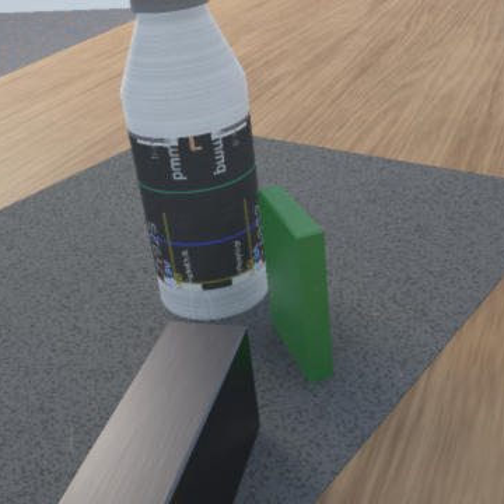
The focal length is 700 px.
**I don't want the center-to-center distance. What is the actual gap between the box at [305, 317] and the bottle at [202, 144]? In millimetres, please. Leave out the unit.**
16

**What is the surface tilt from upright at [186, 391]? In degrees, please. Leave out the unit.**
90

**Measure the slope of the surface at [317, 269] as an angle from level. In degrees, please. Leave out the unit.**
90

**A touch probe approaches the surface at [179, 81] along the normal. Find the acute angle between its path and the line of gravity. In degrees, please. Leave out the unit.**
67

